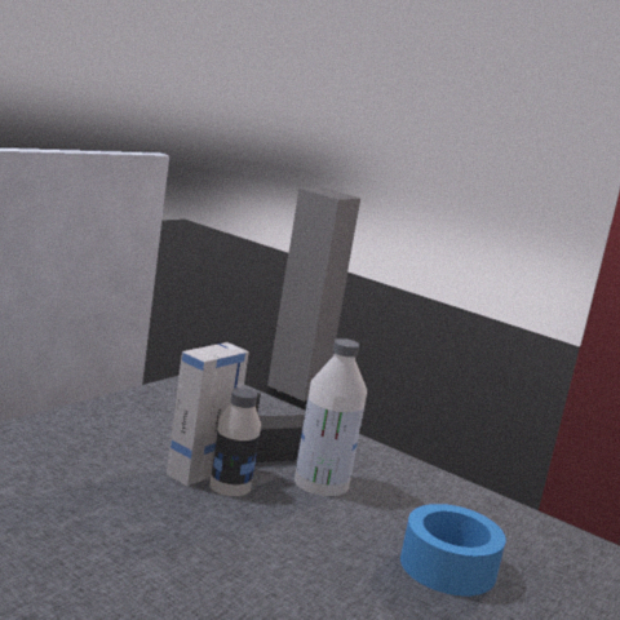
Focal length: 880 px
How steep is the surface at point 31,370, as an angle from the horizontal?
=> 90 deg.
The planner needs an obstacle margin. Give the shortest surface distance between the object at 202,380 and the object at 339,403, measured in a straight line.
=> 3.2 in.
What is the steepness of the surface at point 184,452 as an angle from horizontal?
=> 90 deg.
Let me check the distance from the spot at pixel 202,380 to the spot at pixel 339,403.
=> 6.5 in.
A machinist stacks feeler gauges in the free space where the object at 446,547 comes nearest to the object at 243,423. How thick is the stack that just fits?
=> 7.9 in.
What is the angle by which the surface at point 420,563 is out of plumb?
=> 0 deg.
